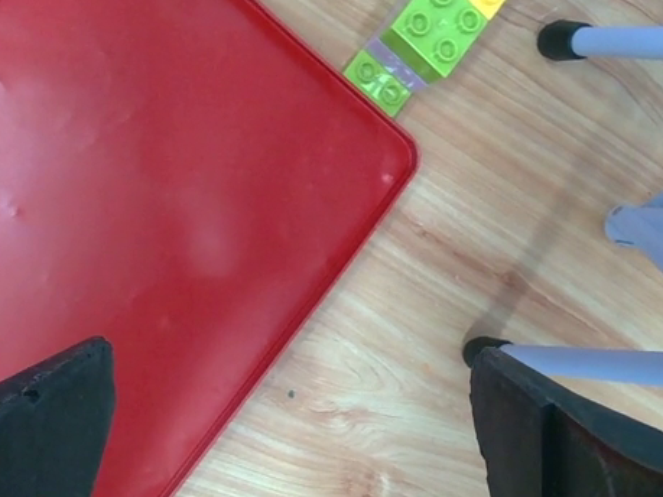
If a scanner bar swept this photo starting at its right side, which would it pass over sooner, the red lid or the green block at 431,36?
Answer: the green block
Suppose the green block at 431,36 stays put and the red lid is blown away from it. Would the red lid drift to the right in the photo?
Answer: no
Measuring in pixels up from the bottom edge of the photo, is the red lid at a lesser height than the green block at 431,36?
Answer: yes
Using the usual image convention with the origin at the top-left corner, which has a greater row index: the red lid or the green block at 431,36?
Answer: the red lid
